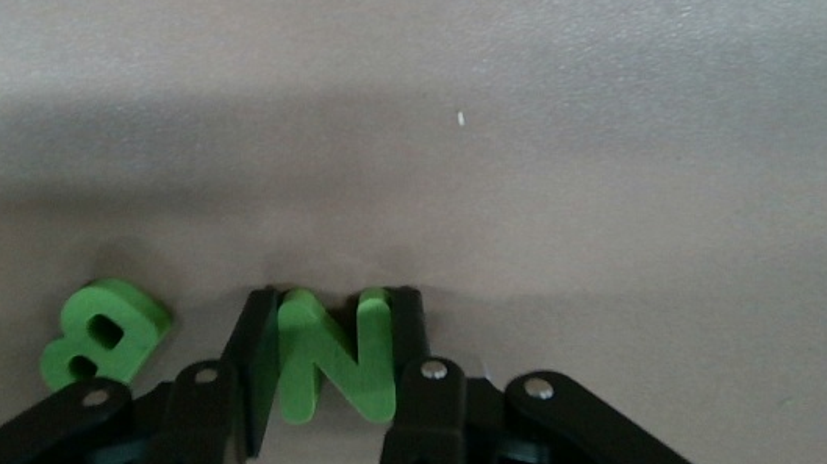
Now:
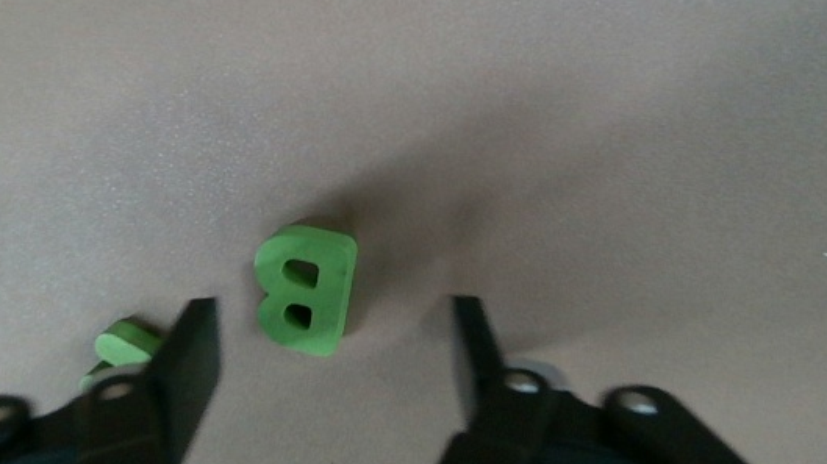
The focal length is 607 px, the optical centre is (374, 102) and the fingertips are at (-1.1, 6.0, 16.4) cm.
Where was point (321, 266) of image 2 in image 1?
[126, 333]
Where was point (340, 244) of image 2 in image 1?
[153, 322]
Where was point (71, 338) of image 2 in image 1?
out of view
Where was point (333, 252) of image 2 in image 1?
[144, 326]
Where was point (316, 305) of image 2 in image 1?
[104, 366]
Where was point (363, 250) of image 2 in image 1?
[171, 337]
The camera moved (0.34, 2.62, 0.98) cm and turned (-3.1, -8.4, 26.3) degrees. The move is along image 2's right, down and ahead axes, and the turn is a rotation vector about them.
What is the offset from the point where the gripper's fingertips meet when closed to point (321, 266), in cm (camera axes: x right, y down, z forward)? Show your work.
In image 1: (126, 333)
Lens distortion: small
Without the rotation = (126, 333) rotated by (3.1, 8.4, -26.3) degrees = (337, 351)
Shift in y = 351 − 266 = 85 px
Pixels from centre = 351 − 102 = 249 px
Depth = (focal length × move down − pixels from centre × move ahead) / shift = (607 × 2.62 − 249 × 0.98) / 85 = (1590.34 − 244.02) / 85 = 1346.32 / 85 = 15.8 cm
Right of the camera = (x − centre x) × depth / focal length = (321 − 374) × 15.8 / 607 = -1.4 cm
Down from the camera = (y − centre y) × depth / focal length = (266 − 102) × 15.8 / 607 = 4.3 cm
From the fingertips = (right, down, depth) − fingertips = (-1.4, 4.3, 15.8) − (-1.1, 6.0, 16.4) = (-0.3, -1.7, -0.6) cm
Between the fingers? maybe
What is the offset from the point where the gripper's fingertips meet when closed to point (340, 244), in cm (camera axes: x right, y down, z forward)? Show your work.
In image 1: (153, 322)
Lens distortion: small
Without the rotation = (153, 322) rotated by (3.1, 8.4, -26.3) degrees = (355, 332)
Shift in y = 332 − 244 = 88 px
Pixels from centre = 332 − 102 = 230 px
Depth = (focal length × move down − pixels from centre × move ahead) / shift = (607 × 2.62 − 230 × 0.98) / 88 = (1590.34 − 225.4) / 88 = 1364.94 / 88 = 15.5 cm
Right of the camera = (x − centre x) × depth / focal length = (340 − 374) × 15.5 / 607 = -0.9 cm
Down from the camera = (y − centre y) × depth / focal length = (244 − 102) × 15.5 / 607 = 3.6 cm
From the fingertips = (right, down, depth) − fingertips = (-0.9, 3.6, 15.5) − (-1.1, 6.0, 16.4) = (0.2, -2.4, -0.9) cm
Between the fingers? no
